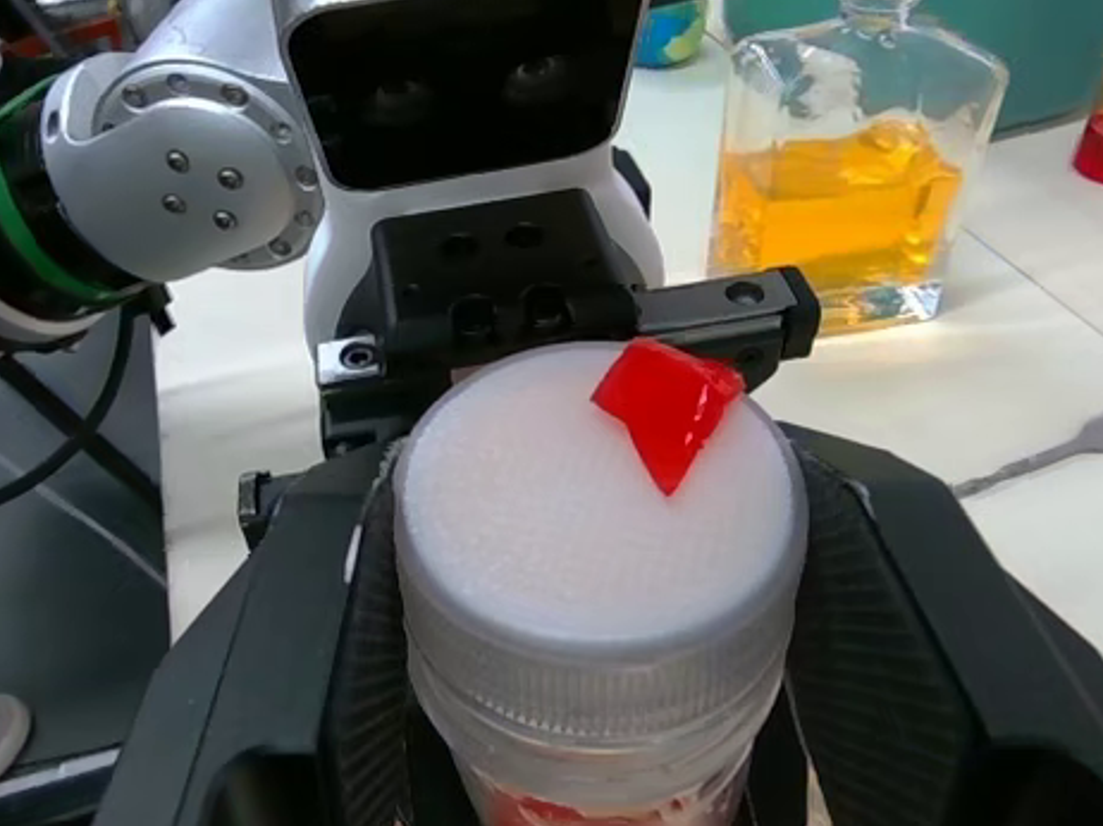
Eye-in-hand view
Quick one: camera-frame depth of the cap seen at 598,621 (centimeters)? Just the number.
7.5
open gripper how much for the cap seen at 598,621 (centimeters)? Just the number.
3.3
